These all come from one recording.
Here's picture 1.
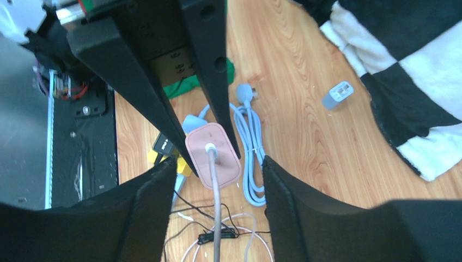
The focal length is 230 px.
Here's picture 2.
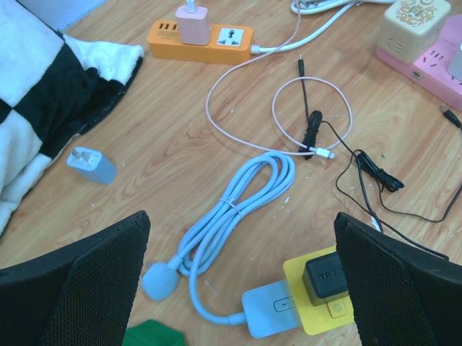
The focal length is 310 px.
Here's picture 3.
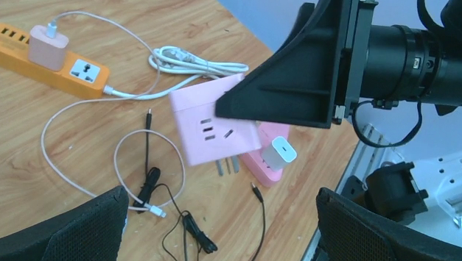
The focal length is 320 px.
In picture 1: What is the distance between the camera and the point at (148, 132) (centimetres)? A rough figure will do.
45
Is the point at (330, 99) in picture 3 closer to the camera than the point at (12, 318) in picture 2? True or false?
false
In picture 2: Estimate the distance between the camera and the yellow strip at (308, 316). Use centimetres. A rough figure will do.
23
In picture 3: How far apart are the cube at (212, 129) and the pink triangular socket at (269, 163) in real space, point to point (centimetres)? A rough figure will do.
29
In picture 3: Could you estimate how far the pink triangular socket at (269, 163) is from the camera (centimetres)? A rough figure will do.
51
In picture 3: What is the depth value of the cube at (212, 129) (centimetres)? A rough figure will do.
23
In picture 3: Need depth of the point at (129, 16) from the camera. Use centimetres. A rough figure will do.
61
